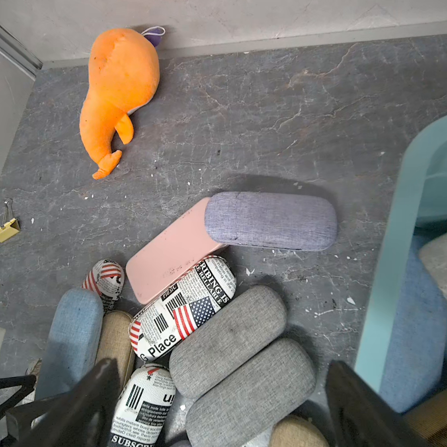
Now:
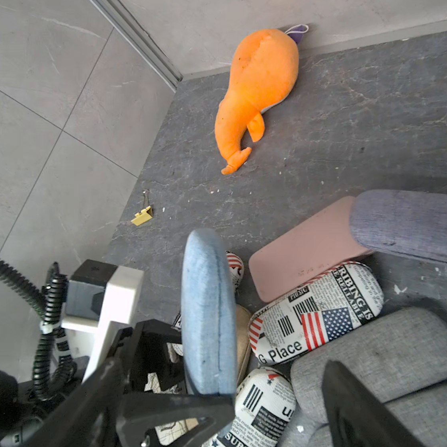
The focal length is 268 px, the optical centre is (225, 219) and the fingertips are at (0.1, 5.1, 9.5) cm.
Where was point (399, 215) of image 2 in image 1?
[239, 214]
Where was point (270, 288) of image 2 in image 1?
[146, 290]
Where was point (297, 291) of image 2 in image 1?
[168, 289]
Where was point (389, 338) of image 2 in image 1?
[239, 315]
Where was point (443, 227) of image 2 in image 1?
[268, 220]
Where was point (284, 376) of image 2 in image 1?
[164, 367]
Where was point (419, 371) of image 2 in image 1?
[259, 336]
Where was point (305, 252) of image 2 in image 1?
[174, 252]
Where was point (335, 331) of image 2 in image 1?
[201, 318]
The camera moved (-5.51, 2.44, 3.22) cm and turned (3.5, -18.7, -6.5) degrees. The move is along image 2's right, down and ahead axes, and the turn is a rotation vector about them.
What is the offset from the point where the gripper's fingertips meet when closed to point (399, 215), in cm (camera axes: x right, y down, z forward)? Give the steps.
Match in image 1: (239, 214)
Lens distortion: small
With the camera's turn undone = (239, 214) rotated by (-3.5, 18.7, 6.5) degrees = (331, 238)
Parallax in x = 331 - 399 = -68 px
Pixels from centre = 331 - 225 = 106 px
Depth = (focal length * move right - pixels from centre * move ahead) / parallax = (268 * (-5.51) - 106 * 3.22) / (-68) = (-1476.68 - 341.32) / (-68) = -1818 / (-68) = 26.7 cm
Right of the camera = (x - centre x) * depth / focal length = (399 - 225) * 26.7 / 268 = 17.3 cm
Down from the camera = (y - centre y) * depth / focal length = (215 - 219) * 26.7 / 268 = -0.4 cm
Offset = (right, down, depth) - fingertips = (17.3, -0.4, 26.7) - (0.1, 5.1, 9.5) = (17.2, -5.5, 17.2) cm
Between the fingers? no
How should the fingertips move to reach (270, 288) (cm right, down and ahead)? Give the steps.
Match in image 1: (146, 290)
Lens distortion: small
With the camera's turn undone = (146, 290) rotated by (-3.5, 18.7, 6.5) degrees = (227, 300)
Parallax in x = 227 - 270 = -43 px
Pixels from centre = 227 - 225 = 2 px
Depth = (focal length * move right - pixels from centre * move ahead) / parallax = (268 * (-5.51) - 2 * 3.22) / (-43) = (-1476.68 - 6.44) / (-43) = -1483.12 / (-43) = 34.5 cm
Right of the camera ≈ 5.9 cm
Down from the camera ≈ 8.4 cm
Offset = (right, down, depth) - fingertips = (5.9, 8.4, 34.5) - (0.1, 5.1, 9.5) = (5.8, 3.3, 25.0) cm
Between the fingers? no
